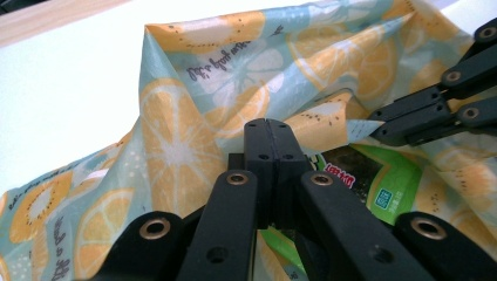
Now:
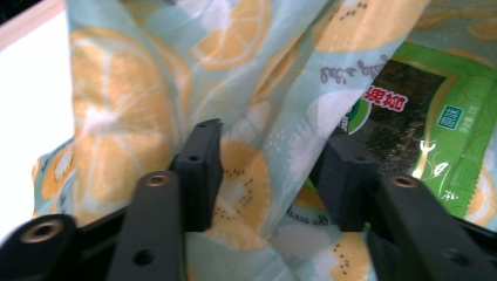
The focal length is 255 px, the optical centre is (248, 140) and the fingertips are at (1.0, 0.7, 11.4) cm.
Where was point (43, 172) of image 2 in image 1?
[12, 211]
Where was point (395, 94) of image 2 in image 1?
[347, 173]
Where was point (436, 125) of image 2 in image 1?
[374, 204]
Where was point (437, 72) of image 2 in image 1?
[377, 160]
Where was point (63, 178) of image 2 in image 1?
[40, 221]
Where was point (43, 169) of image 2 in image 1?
[12, 207]
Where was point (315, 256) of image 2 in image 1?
out of view
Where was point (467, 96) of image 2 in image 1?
[395, 183]
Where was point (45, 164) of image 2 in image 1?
[13, 201]
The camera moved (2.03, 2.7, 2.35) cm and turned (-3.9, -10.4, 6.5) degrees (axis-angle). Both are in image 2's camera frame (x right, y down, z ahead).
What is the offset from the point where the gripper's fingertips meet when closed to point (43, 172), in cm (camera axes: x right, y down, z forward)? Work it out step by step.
Same point in image 1: (12, 211)
Lens distortion: small
With the camera's turn undone = (12, 211) rotated by (3.9, 10.4, -6.5) degrees = (96, 205)
Parallax in x = 96 - 43 = 53 px
Pixels from centre = 96 - 248 = -152 px
Depth = (focal length * move right - pixels from centre * move ahead) / parallax = (255 * 2.03 - (-152) * 2.35) / 53 = (517.65 - (-357.2)) / 53 = 874.85 / 53 = 16.5 cm
Right of the camera = (x - centre x) * depth / focal length = (43 - 248) * 16.5 / 255 = -13.3 cm
Down from the camera = (y - centre y) * depth / focal length = (172 - 140) * 16.5 / 255 = 2.1 cm
Offset = (right, down, depth) - fingertips = (-13.3, 2.1, 16.5) - (1.0, 0.7, 11.4) = (-14.3, 1.4, 5.1) cm
Between the fingers? no
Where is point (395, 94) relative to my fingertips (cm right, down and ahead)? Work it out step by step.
Same point in image 1: (347, 173)
Lens distortion: small
With the camera's turn undone = (347, 173) rotated by (3.9, 10.4, -6.5) degrees = (407, 143)
Parallax in y = 143 - 94 = 49 px
Pixels from centre = 143 - 140 = 3 px
Depth = (focal length * move down - pixels from centre * move ahead) / parallax = (255 * 2.7 - 3 * 2.35) / 49 = (688.5 - 7.05) / 49 = 681.45 / 49 = 13.9 cm
Right of the camera = (x - centre x) * depth / focal length = (395 - 248) * 13.9 / 255 = 8.0 cm
Down from the camera = (y - centre y) * depth / focal length = (94 - 140) * 13.9 / 255 = -2.5 cm
Offset = (right, down, depth) - fingertips = (8.0, -2.5, 13.9) - (1.0, 0.7, 11.4) = (7.0, -3.2, 2.5) cm
Between the fingers? no
